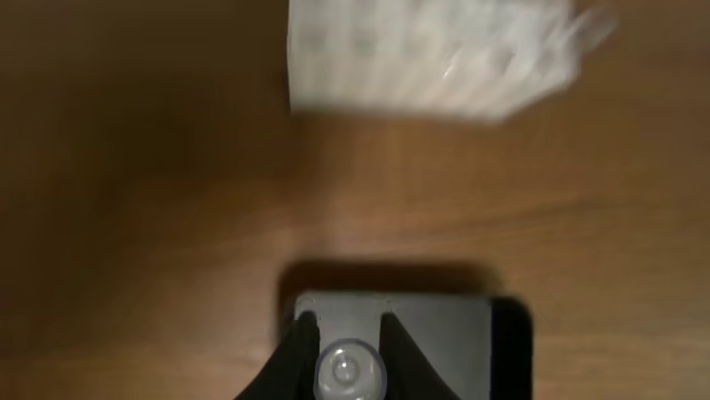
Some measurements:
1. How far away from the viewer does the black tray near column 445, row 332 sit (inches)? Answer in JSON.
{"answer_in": 11.3}
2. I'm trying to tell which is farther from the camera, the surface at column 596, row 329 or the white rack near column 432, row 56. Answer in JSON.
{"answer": "surface at column 596, row 329"}
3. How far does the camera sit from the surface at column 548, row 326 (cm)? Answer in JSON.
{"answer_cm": 30.6}
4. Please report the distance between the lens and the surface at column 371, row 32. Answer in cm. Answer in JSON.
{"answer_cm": 20.7}
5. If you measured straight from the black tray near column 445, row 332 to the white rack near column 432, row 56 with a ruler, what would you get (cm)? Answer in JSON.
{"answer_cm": 20.7}
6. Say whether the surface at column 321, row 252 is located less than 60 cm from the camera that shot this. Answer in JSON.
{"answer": true}
